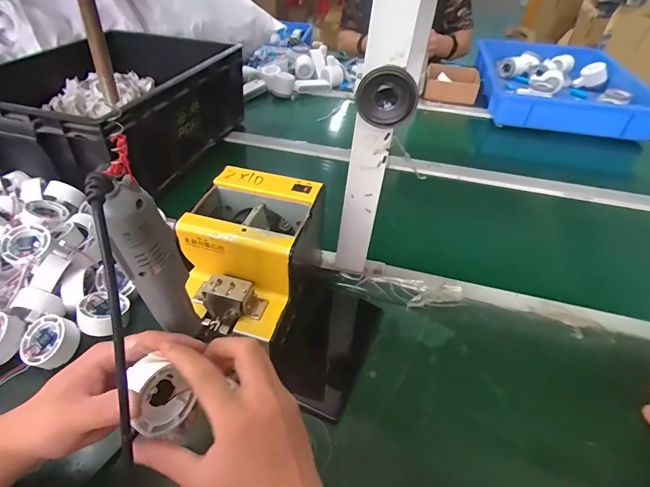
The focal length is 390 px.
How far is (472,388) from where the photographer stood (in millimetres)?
427

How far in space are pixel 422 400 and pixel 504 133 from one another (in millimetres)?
830

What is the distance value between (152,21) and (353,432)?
3.336 ft

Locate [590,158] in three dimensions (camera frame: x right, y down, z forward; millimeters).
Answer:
(664, -214, 1027)

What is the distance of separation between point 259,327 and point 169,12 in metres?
0.946

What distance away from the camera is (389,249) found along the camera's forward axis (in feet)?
4.231

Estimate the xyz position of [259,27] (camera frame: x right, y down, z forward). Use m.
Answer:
(-0.190, -0.621, 1.097)

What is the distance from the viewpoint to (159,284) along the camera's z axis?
280 mm

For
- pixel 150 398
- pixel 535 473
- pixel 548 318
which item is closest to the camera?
pixel 150 398

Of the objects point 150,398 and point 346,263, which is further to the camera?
point 346,263

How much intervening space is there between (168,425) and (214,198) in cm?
24.3

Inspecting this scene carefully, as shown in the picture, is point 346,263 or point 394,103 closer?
point 394,103

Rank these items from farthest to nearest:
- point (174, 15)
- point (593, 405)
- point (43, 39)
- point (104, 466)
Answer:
point (174, 15) → point (43, 39) → point (593, 405) → point (104, 466)

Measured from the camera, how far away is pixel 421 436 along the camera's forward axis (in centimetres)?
39.2

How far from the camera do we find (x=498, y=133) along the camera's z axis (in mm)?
1029

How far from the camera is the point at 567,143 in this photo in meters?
1.015

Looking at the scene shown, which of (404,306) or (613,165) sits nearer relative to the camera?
(404,306)

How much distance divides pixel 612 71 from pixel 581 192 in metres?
0.628

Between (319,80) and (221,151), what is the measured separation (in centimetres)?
44.0

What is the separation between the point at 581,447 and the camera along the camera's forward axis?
393 mm

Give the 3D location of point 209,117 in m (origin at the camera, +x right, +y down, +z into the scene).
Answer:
(-0.239, -0.259, 0.775)

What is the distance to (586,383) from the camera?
1.442ft

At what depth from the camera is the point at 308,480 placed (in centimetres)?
25.8
